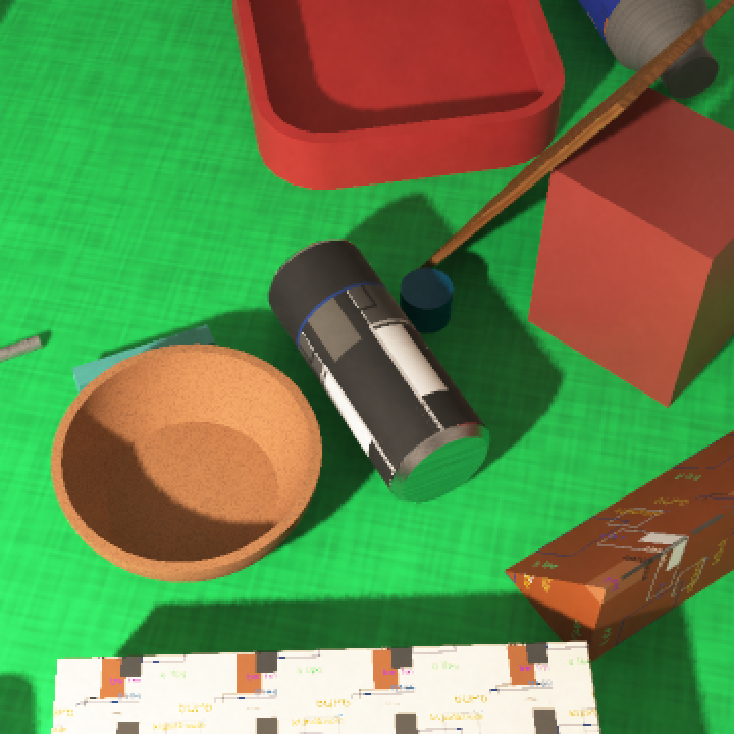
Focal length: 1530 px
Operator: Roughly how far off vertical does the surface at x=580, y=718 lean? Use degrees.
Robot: 90°.
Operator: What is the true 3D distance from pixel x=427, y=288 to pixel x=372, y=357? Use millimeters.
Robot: 79 millimetres.
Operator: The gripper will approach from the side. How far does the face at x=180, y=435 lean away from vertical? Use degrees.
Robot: 89°.
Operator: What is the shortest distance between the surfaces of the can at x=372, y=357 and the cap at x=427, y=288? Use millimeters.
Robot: 10 millimetres.
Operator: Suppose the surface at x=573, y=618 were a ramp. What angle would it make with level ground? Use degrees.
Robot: 90°.
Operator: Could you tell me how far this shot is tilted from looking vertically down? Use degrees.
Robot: 36°.
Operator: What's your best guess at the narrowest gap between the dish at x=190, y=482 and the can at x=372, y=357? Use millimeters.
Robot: 16 millimetres.
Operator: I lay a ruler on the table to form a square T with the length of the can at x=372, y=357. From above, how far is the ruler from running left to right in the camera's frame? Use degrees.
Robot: 30°.
